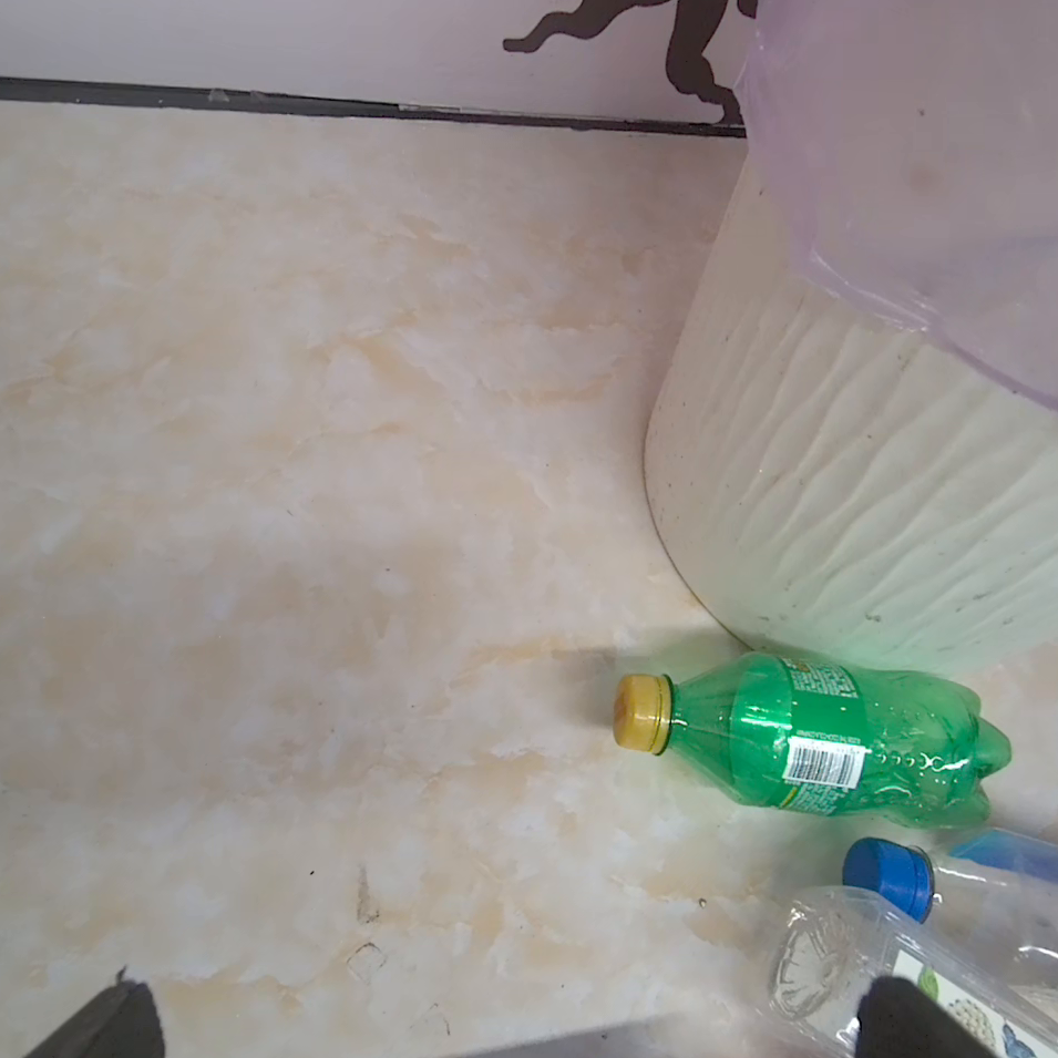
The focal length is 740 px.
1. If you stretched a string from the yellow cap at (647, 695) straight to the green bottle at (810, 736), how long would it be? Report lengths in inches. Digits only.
2.5
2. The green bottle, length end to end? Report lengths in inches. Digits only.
6.4
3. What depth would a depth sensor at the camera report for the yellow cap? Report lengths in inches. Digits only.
12.1
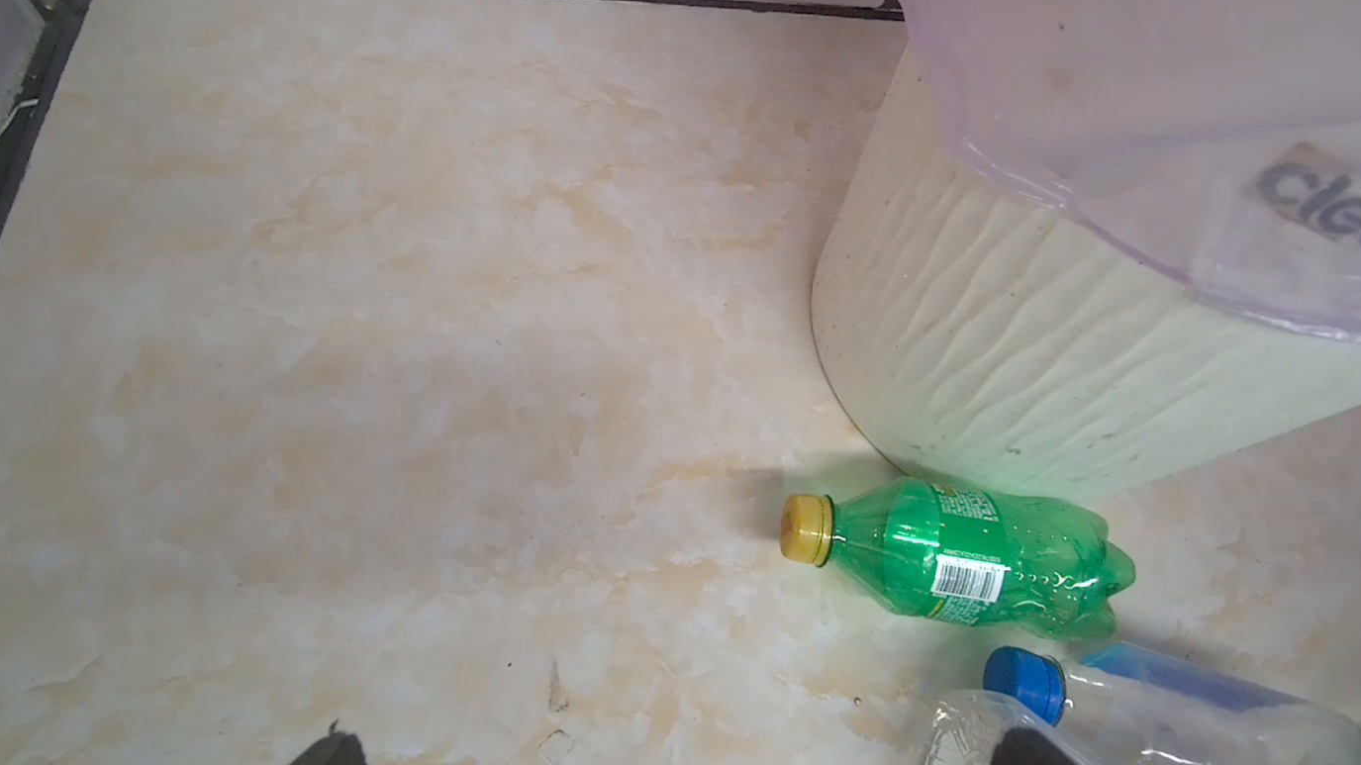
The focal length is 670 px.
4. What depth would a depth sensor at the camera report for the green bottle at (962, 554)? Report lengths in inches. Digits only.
11.5
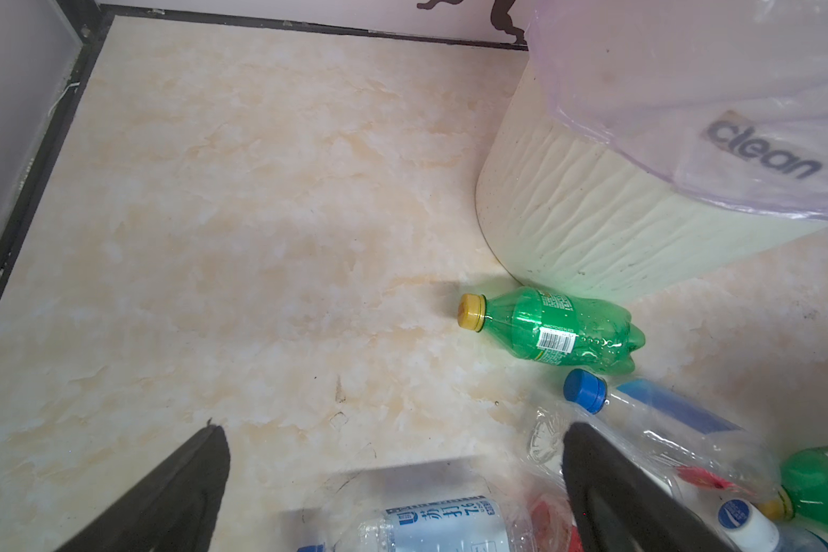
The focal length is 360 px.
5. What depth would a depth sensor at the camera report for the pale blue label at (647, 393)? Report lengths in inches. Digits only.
12.8
